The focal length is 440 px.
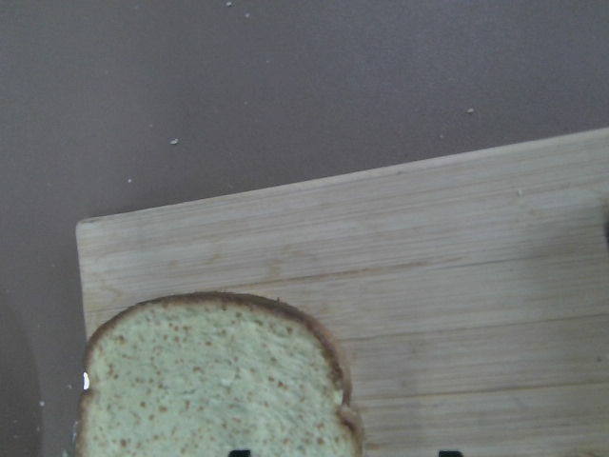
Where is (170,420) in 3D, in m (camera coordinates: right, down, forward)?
(-0.048, 0.069, 0.157)

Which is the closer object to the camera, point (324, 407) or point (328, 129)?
point (324, 407)

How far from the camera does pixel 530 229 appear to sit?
0.525 feet

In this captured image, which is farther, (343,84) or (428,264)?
(343,84)

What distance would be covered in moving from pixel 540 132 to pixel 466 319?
8.1 cm

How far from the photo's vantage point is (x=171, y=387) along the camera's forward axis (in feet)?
0.514

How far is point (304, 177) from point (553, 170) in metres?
0.097

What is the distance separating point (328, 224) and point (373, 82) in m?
0.068

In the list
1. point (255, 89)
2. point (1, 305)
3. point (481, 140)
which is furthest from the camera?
point (1, 305)

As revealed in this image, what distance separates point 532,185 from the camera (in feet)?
0.528

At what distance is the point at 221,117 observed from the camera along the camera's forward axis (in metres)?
0.206

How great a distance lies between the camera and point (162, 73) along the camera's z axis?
0.215m

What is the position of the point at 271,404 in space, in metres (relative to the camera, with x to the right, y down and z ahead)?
(-0.012, 0.061, 0.151)

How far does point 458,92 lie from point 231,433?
15.9 cm

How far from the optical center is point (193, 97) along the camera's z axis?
0.210 meters

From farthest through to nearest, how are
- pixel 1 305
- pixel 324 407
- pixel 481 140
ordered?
1. pixel 1 305
2. pixel 481 140
3. pixel 324 407

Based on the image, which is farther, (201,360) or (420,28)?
(420,28)

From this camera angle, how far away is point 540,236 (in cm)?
15.9

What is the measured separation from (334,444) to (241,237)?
0.085m

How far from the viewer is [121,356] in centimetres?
16.3

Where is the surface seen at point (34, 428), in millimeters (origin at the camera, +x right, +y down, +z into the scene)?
(-134, 100, 216)

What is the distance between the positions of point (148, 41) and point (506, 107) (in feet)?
0.556

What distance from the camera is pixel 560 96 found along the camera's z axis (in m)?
0.176
